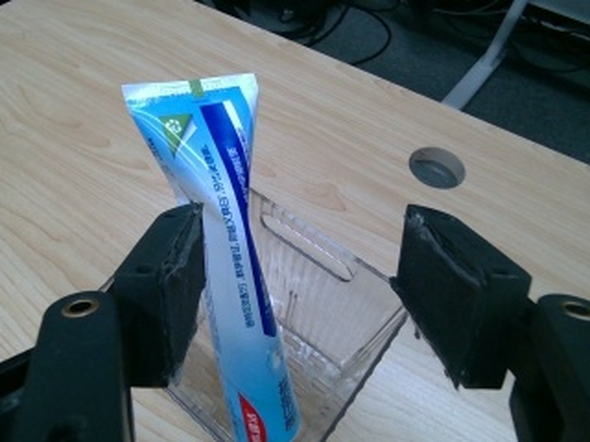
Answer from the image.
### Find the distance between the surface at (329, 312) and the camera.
Estimated at 0.22 metres.

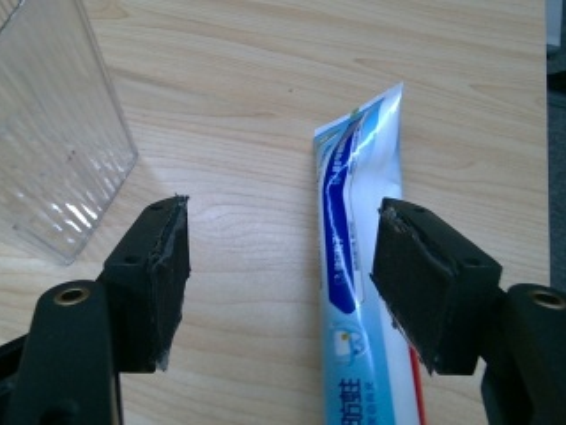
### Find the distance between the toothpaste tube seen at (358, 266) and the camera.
Estimated at 0.16 metres.

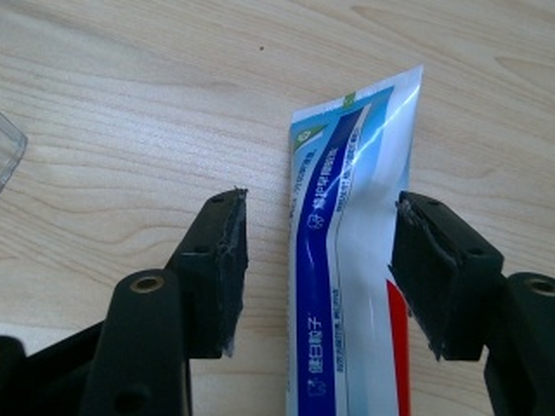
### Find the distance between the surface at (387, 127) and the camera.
Estimated at 0.12 metres.

